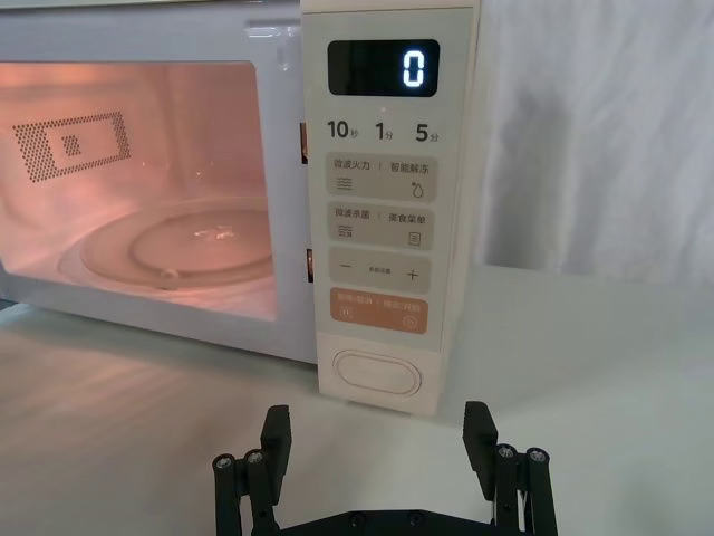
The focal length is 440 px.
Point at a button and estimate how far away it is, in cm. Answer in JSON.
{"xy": [397, 273], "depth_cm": 24.2}
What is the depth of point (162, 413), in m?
0.301
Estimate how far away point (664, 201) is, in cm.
51.4
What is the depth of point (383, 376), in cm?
27.8
